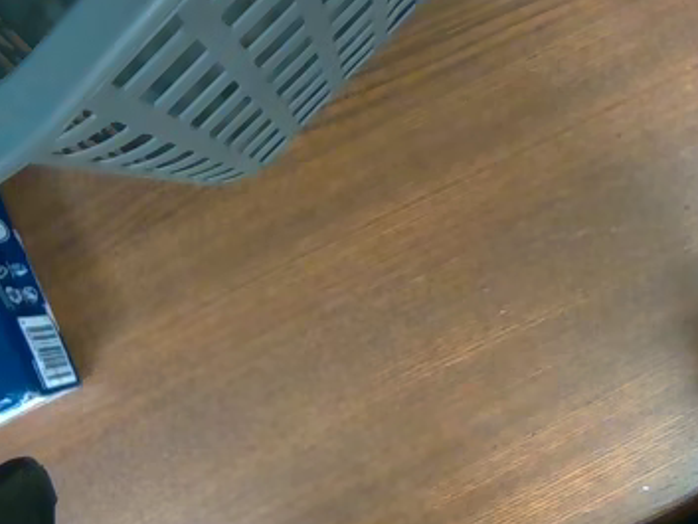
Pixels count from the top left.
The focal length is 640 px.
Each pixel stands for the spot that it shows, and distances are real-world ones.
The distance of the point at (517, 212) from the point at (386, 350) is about 12.2 centimetres.
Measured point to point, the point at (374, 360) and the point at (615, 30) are 26.6 centimetres apart.
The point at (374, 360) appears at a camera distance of 41.2 centimetres.
